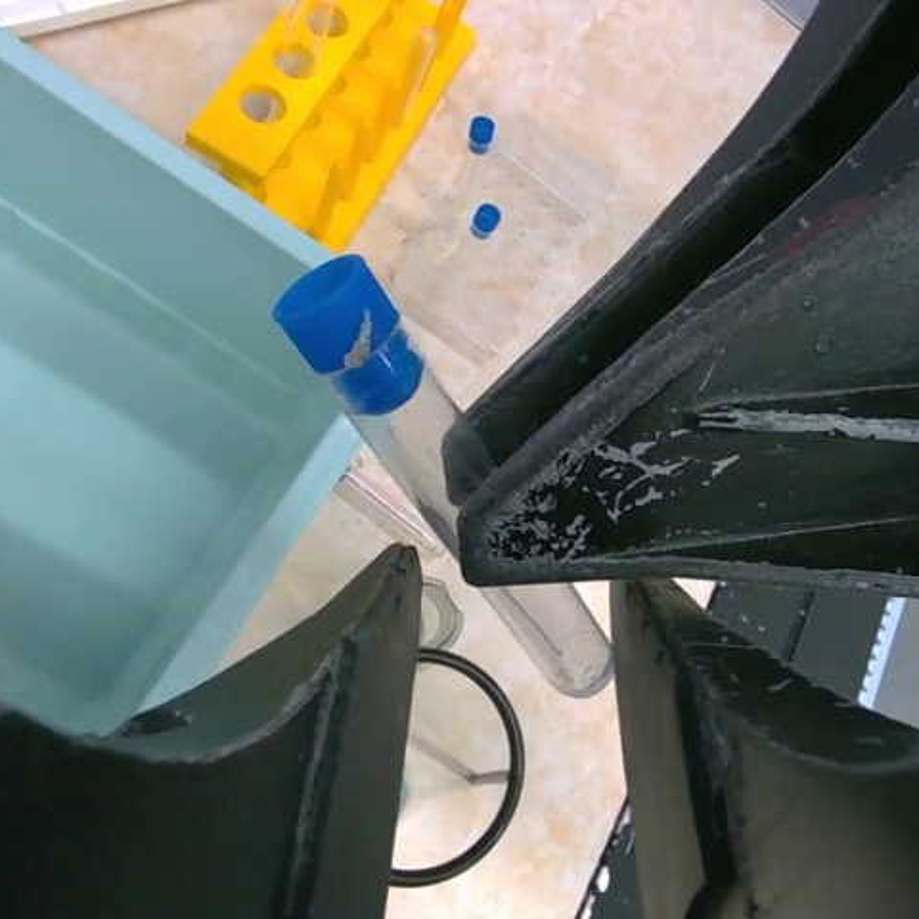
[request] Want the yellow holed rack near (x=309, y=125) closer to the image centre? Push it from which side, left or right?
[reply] left
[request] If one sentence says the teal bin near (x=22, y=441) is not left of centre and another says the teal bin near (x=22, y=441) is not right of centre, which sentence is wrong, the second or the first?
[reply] the first
